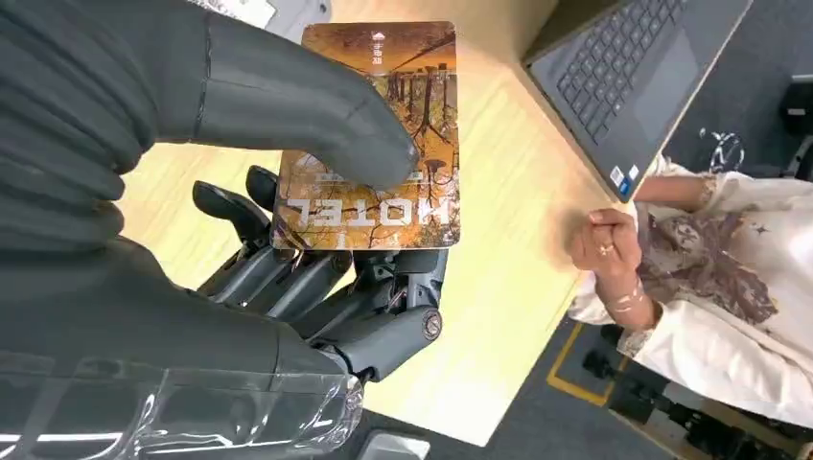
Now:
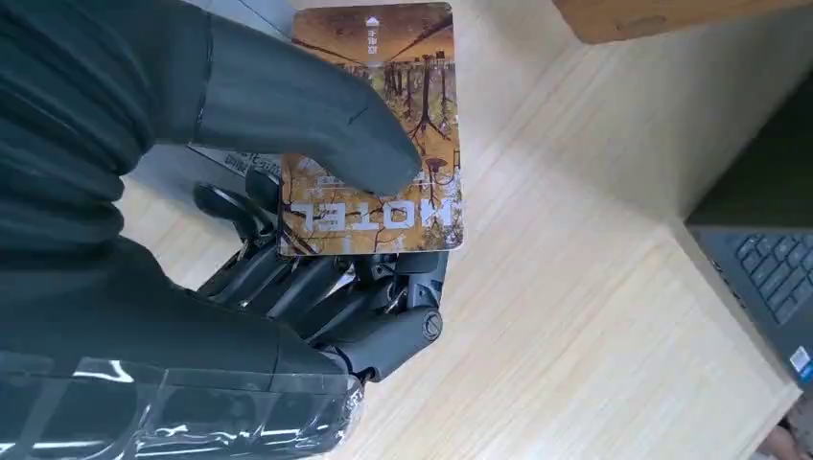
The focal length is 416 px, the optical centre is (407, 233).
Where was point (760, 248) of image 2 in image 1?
[575, 83]
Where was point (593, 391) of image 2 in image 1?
[475, 199]
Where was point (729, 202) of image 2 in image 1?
[544, 40]
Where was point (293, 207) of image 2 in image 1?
moved
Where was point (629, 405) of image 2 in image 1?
[503, 212]
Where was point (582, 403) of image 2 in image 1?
[468, 209]
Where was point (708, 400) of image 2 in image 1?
[561, 212]
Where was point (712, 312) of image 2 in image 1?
[553, 139]
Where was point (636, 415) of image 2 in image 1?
[510, 221]
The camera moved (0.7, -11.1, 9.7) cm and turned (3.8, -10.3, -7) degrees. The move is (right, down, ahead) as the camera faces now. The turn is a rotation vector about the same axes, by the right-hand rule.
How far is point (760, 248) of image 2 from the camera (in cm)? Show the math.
Same point in image 1: (575, 83)
Lens distortion: small
With the camera's turn undone = (575, 83) rotated by (-3.8, 10.3, 7) degrees = (682, 128)
Disparity in y = 128 - 248 = -120 px
Pixels from centre = 128 - 233 = -105 px
Depth = (focal length * move down - pixels from centre * move ahead) / disparity = (416 * (-11.1) - (-105) * 9.7) / (-120) = (-4617.6 - (-1018.5)) / (-120) = -3599.1 / (-120) = 30.0 cm
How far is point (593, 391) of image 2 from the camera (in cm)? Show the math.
Same point in image 1: (475, 199)
Lens distortion: small
With the camera's turn undone = (475, 199) rotated by (-3.8, 10.3, 7) degrees = (557, 239)
Disparity in y = 239 - 391 = -152 px
Pixels from centre = 239 - 233 = 6 px
Depth = (focal length * move down - pixels from centre * move ahead) / disparity = (416 * (-11.1) - 6 * 9.7) / (-152) = (-4617.6 - 58.2) / (-152) = -4675.8 / (-152) = 30.8 cm
